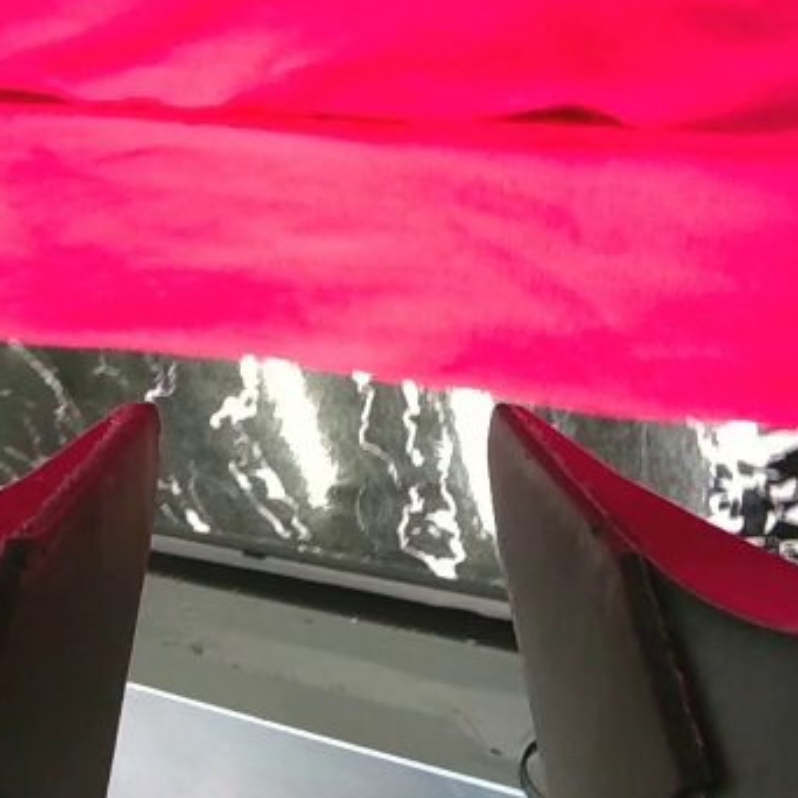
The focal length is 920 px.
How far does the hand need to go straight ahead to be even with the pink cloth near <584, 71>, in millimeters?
It's 67 millimeters.
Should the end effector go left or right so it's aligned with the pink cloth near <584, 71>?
Right, as far as I can tell.
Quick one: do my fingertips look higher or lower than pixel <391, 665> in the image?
The fingertips are higher in the image.
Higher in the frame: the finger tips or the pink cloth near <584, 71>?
The pink cloth near <584, 71> is higher in the frame.
